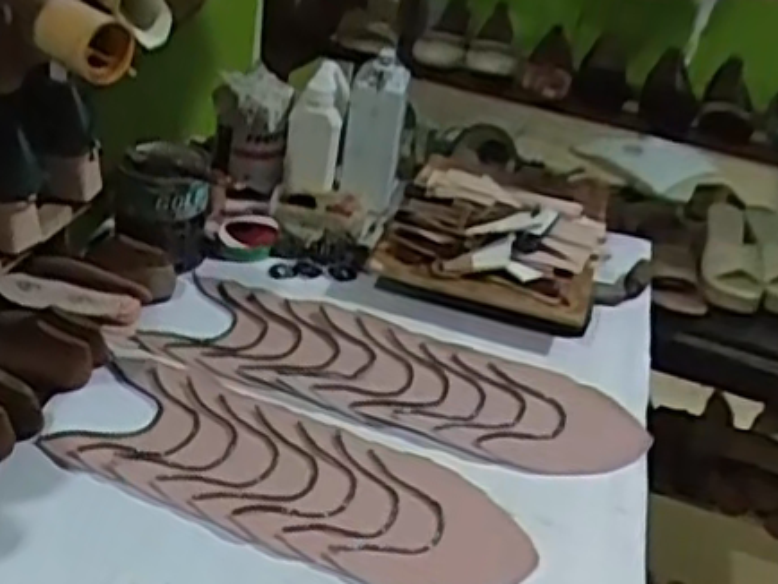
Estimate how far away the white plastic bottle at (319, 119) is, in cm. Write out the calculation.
Edge pixels: (326, 59), (303, 194)
Actual size: about 18.4 cm
Size in pixels = sqrt((326 - 303)^2 + (194 - 59)^2) = 137 px
Focal length: about 1000 px
Distance from the camera = focal length * actual size / size in pixels = 1000 * 18.4 / 137 = 134.3 cm
